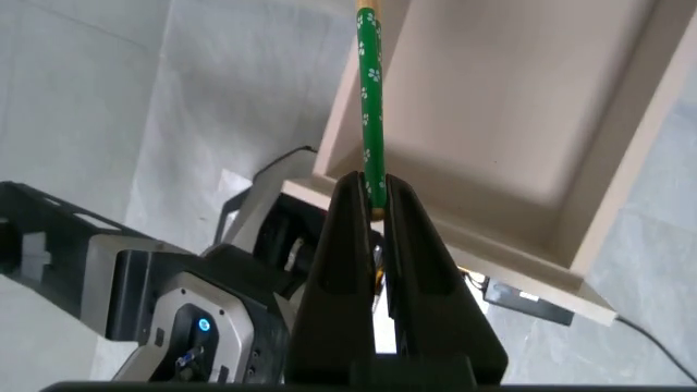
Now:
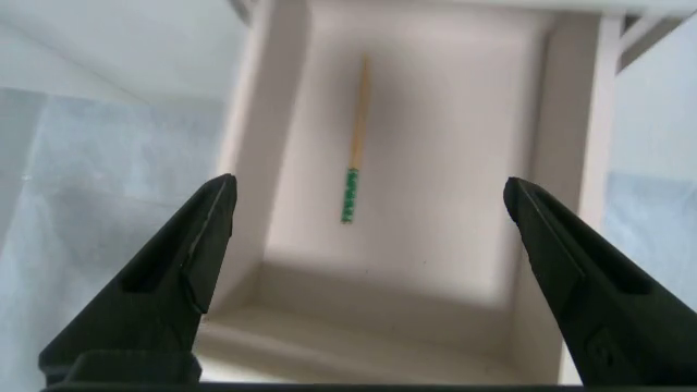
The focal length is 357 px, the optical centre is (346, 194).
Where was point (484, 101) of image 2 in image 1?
[584, 24]
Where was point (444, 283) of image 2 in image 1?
[508, 181]
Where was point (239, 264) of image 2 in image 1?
[352, 142]
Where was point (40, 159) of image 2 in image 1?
[172, 40]
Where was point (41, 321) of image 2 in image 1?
[177, 174]
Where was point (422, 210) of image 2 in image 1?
[502, 119]
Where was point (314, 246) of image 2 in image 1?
[407, 138]
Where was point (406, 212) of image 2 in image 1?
[488, 119]
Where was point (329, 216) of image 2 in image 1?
[422, 114]
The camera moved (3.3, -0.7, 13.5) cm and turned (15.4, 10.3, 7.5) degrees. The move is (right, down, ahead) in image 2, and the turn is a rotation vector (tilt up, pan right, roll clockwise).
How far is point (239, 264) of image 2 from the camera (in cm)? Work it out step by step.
Match in image 1: (352, 142)
Lens distortion: small
Corrected for the turn = (352, 142) rotated by (-15.4, -10.3, -7.5) degrees = (287, 242)
Shift in x = 287 - 239 = 48 px
Pixels from centre = 287 - 346 = -59 px
Depth = (focal length * move right - pixels from centre * move ahead) / shift = (357 * 3.3 - (-59) * 13.5) / 48 = (1178.1 - (-796.5)) / 48 = 1974.6 / 48 = 41.1 cm
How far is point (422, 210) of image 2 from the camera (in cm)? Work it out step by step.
Match in image 1: (502, 119)
Lens distortion: small
Corrected for the turn = (502, 119) rotated by (-15.4, -10.3, -7.5) degrees = (423, 203)
Shift in y = 203 - 210 = -7 px, too small to triangulate
Estimated depth ≈ 47.4 cm
